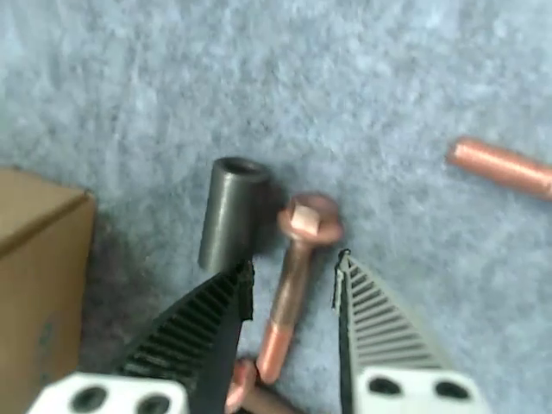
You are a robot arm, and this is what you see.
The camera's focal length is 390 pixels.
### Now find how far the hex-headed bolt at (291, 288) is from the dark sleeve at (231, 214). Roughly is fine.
about 3 centimeters

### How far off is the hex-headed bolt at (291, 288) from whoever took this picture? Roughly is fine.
about 13 centimeters

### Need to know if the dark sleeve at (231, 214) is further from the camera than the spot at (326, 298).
no

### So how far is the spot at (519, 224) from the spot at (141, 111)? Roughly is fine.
about 12 centimeters

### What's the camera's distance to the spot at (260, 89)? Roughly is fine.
about 11 centimeters

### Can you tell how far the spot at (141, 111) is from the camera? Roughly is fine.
about 12 centimeters

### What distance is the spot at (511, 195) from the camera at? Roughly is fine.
about 12 centimeters

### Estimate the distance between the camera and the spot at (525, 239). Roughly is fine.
about 13 centimeters

